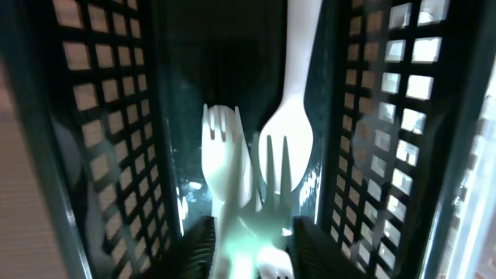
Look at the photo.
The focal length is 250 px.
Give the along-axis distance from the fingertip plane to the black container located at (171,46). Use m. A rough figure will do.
approximately 0.07 m

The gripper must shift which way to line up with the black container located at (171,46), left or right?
left

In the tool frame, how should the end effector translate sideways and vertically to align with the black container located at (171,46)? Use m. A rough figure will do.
left by 0.04 m, up by 0.06 m

